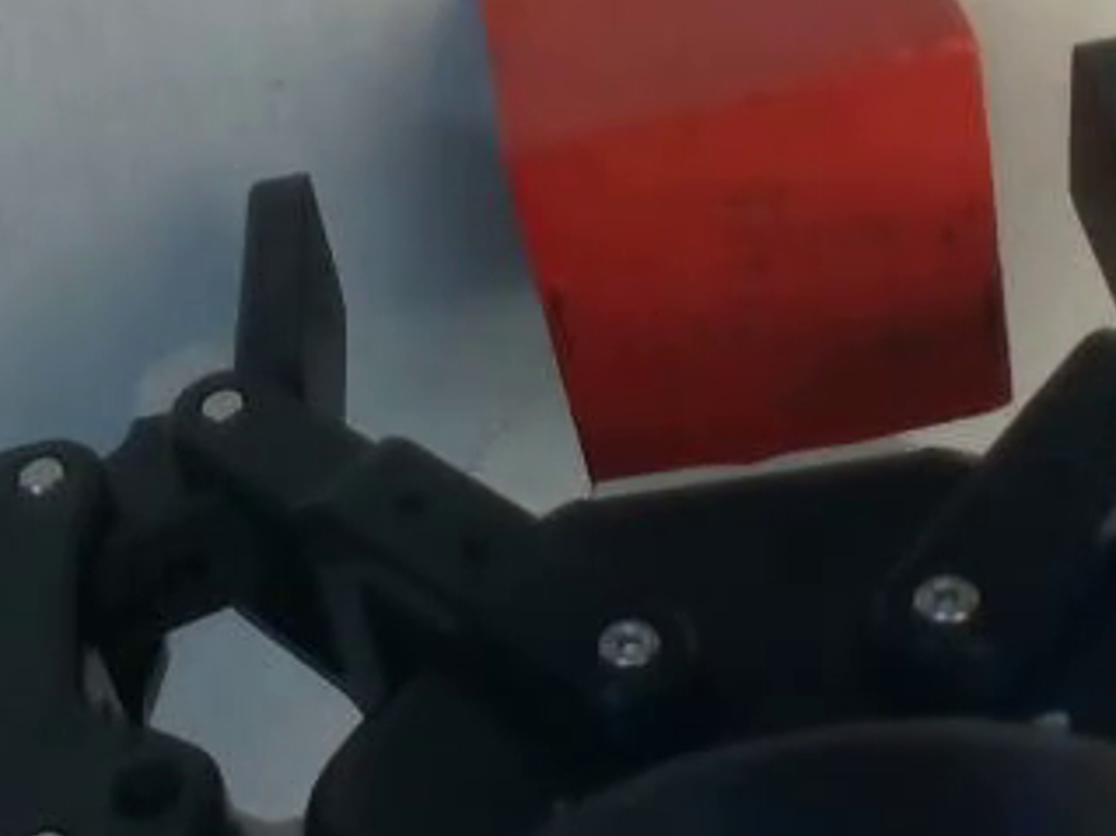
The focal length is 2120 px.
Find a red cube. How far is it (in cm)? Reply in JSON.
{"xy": [746, 145], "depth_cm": 22.1}
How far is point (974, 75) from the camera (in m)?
0.22
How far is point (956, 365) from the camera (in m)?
0.24
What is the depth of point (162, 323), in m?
0.29
